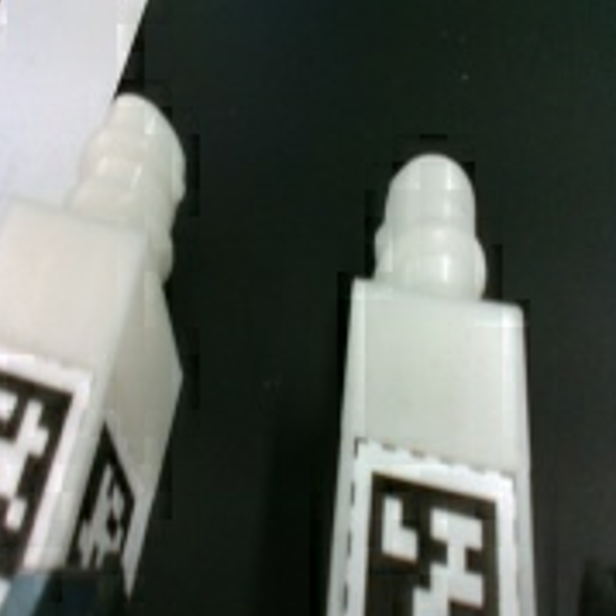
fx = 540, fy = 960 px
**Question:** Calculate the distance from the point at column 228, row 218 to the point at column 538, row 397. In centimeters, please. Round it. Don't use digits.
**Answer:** eight centimetres

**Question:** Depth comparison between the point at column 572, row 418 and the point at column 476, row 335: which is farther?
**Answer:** the point at column 572, row 418

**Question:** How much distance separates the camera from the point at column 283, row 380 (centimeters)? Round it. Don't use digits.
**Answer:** thirteen centimetres

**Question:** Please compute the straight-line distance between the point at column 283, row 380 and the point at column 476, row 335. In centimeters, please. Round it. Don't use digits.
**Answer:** five centimetres

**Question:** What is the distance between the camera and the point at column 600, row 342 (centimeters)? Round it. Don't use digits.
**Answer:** thirteen centimetres

